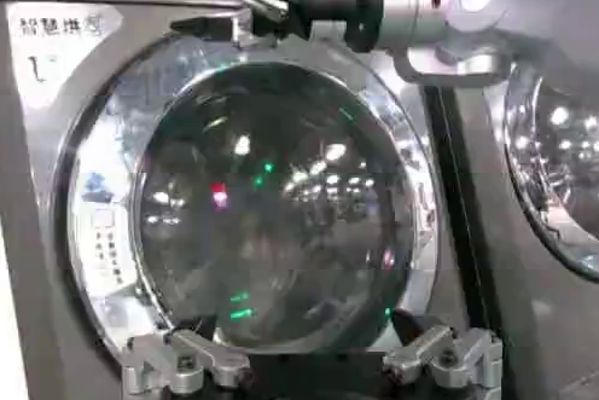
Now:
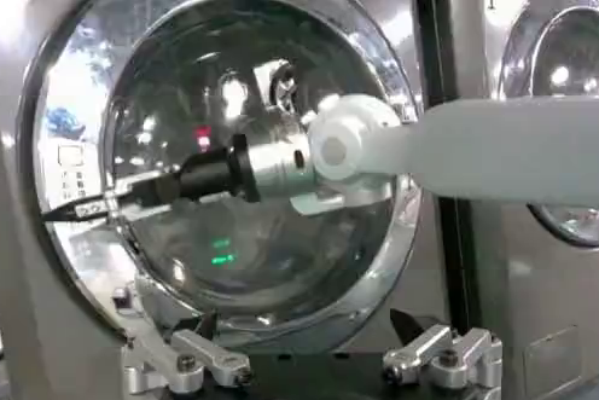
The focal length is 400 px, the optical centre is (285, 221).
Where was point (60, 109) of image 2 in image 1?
[94, 174]
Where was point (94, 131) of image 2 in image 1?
[124, 192]
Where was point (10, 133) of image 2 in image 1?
[46, 198]
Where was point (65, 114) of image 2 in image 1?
[98, 179]
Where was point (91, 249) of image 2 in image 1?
[118, 308]
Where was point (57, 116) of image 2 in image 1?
[90, 181]
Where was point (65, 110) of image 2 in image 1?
[98, 175]
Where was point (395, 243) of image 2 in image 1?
[415, 289]
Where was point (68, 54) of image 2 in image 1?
[100, 124]
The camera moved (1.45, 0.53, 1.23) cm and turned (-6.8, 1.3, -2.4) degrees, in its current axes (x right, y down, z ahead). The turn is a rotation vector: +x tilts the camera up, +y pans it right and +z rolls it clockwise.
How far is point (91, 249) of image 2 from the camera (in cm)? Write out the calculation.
Match in image 1: (118, 308)
Lens distortion: small
Corrected for the turn = (118, 308) rotated by (6.8, -1.3, 2.4) degrees = (108, 253)
Disparity in x = 108 - 91 = 17 px
Pixels from centre = 108 - 285 = -177 px
Depth = (focal length * move right - pixels from centre * move ahead) / disparity = (400 * 1.45 - (-177) * 1.23) / 17 = (580 - (-217.71)) / 17 = 797.71 / 17 = 46.9 cm
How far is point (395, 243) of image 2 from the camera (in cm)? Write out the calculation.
Match in image 1: (415, 289)
Lens distortion: small
Corrected for the turn = (415, 289) rotated by (6.8, -1.3, 2.4) degrees = (401, 246)
Disparity in x = 401 - 395 = 6 px, too small to triangulate
Estimated depth ~ 63.3 cm
